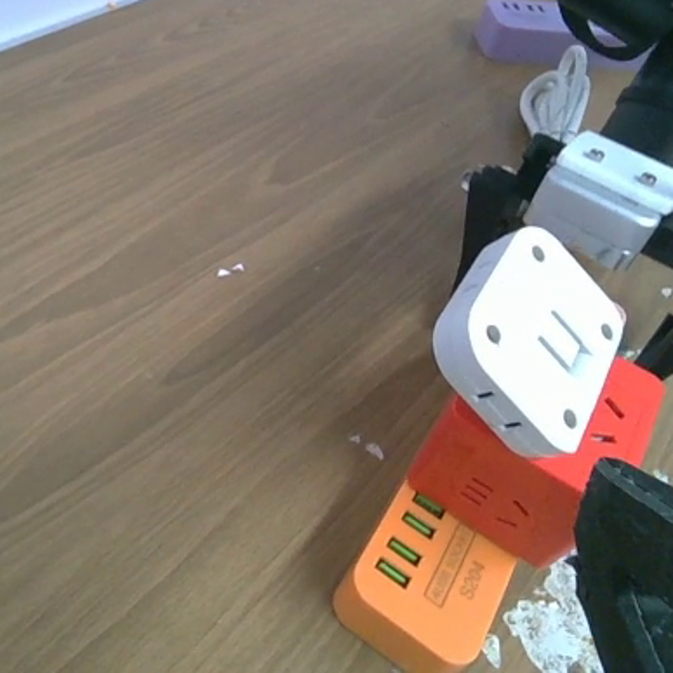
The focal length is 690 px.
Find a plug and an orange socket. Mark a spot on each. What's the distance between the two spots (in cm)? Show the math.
Plug: pixel (529, 333), depth ≈ 20.8 cm
Orange socket: pixel (419, 595), depth ≈ 23.8 cm
Difference in the image plane ≈ 9.9 cm
Depth difference = 23.8 - 20.8 = 3.0 cm
Distance = √(difference in the image plane² + depth difference²) = √(9.9² + 3.0²) = 10.3 cm
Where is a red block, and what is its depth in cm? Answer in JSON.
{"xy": [517, 499], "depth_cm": 22.8}
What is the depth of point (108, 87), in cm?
47.7
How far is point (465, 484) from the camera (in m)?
0.240
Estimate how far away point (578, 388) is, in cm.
21.0
